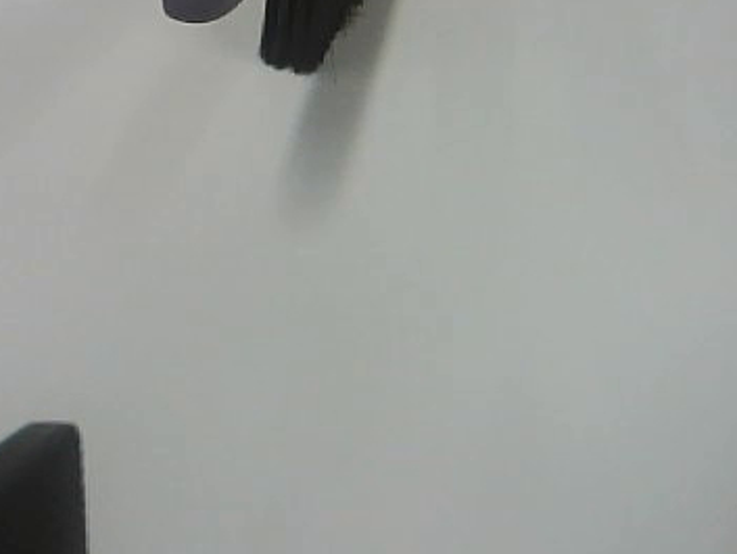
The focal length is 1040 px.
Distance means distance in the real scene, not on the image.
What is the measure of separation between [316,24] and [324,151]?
74 mm

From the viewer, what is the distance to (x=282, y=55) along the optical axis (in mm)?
566

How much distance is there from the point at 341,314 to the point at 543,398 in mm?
95

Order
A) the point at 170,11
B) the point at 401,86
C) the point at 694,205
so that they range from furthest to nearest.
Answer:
1. the point at 401,86
2. the point at 694,205
3. the point at 170,11

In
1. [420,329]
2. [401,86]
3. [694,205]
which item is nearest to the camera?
[420,329]

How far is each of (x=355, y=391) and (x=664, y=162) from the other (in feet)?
0.693

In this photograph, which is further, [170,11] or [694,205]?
[694,205]

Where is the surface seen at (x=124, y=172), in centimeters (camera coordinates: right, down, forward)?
(-11.9, -5.1, 51.6)

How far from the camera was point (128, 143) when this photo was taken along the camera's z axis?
529 millimetres

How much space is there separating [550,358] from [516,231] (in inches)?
2.93

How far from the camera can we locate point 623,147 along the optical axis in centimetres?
53.5

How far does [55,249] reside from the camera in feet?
1.584

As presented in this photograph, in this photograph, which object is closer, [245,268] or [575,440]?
[575,440]

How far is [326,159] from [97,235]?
0.382 ft

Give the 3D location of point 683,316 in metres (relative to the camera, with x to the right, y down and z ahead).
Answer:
(0.142, 0.018, 0.465)

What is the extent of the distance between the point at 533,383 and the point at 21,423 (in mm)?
207

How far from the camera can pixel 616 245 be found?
1.612ft

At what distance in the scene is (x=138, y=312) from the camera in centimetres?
46.0

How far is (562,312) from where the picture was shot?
1.524 ft

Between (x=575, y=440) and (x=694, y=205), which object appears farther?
(x=694, y=205)

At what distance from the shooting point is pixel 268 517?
401mm

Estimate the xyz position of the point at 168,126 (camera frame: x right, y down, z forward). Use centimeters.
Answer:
(-10.2, -7.7, 53.8)

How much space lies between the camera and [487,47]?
58.7cm
